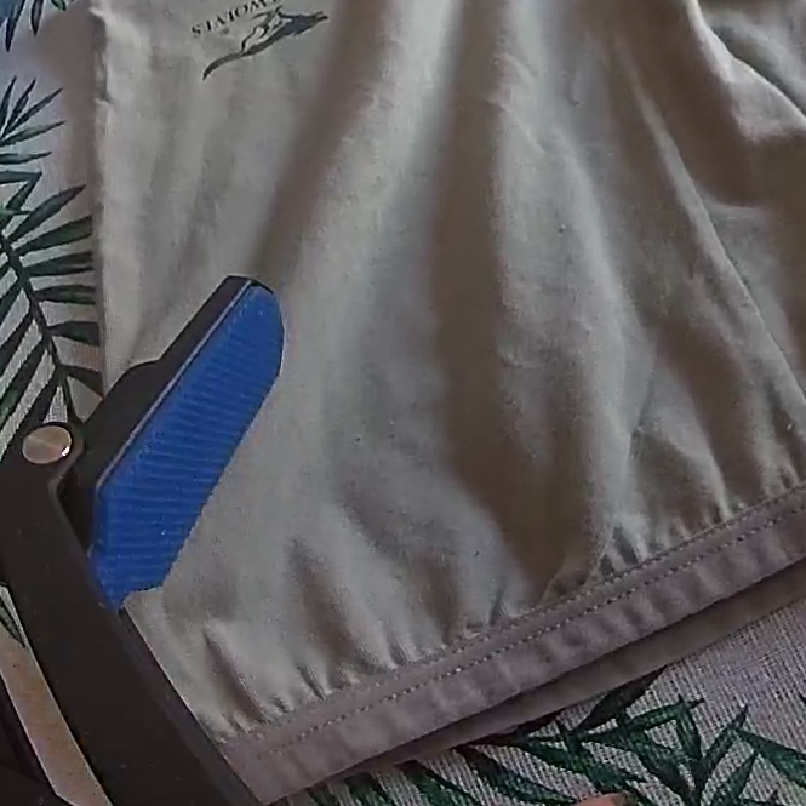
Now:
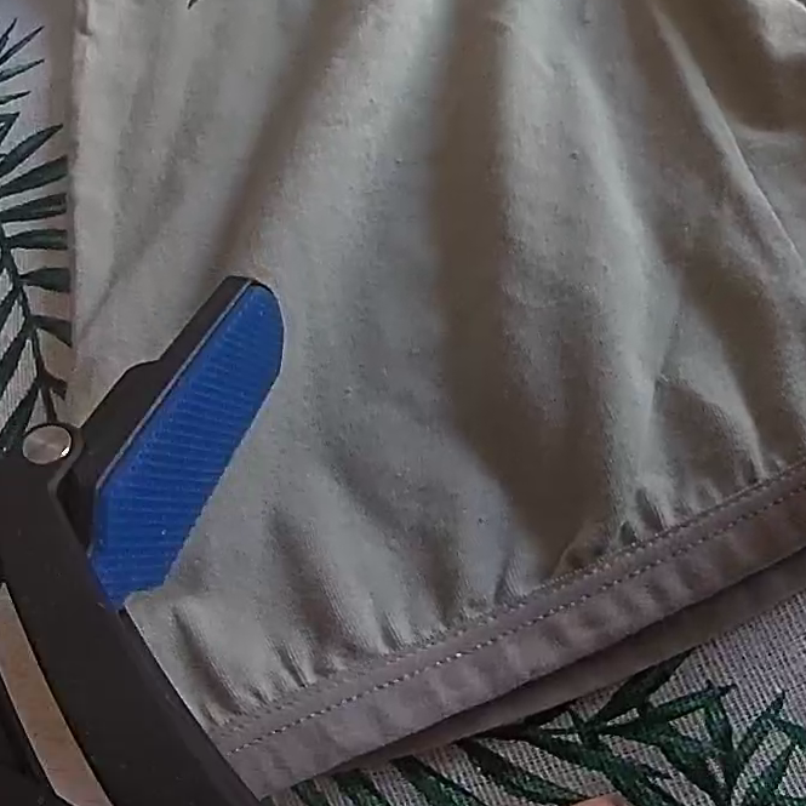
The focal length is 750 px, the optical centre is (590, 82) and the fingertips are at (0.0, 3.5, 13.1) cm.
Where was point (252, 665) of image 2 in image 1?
[276, 680]
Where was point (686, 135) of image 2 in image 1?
[663, 210]
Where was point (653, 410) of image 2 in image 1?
[630, 456]
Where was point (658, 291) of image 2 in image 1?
[636, 351]
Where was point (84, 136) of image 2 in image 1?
[107, 198]
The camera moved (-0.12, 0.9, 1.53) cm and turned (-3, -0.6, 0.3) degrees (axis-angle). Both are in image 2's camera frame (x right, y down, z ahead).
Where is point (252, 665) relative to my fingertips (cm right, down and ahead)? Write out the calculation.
Match in image 1: (276, 680)
Lens distortion: too large to triangulate
Depth ≈ 7.7 cm
Right of the camera ≈ -5.0 cm
Down from the camera ≈ 8.6 cm
Offset = (right, down, depth) - fingertips = (-5.0, 8.6, 7.7) - (0.0, 3.5, 13.1) = (-5.0, 5.1, -5.4) cm
If I closed now, would that point be between the fingertips? no
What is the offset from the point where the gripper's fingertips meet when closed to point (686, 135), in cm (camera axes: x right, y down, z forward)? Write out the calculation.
Match in image 1: (663, 210)
Lens distortion: small
Corrected for the turn = (663, 210) rotated by (3, 0.6, -0.3) degrees = (671, 170)
Shift in y = 170 - 135 = 35 px
Pixels from centre = 170 - 82 = 88 px
Depth = (focal length · move down - pixels from centre · move ahead) / shift = (750 · 0.9 - 88 · 1.53) / 35 = (675 - 134.64) / 35 = 540.36 / 35 = 15.4 cm
Right of the camera = (x - centre x) · depth / focal length = (686 - 590) · 15.4 / 750 = 2.0 cm
Down from the camera = (y - centre y) · depth / focal length = (135 - 82) · 15.4 / 750 = 1.1 cm
Offset = (right, down, depth) - fingertips = (2.0, 1.1, 15.4) - (0.0, 3.5, 13.1) = (2.0, -2.4, 2.3) cm
If I closed now, would that point be between the fingertips? no
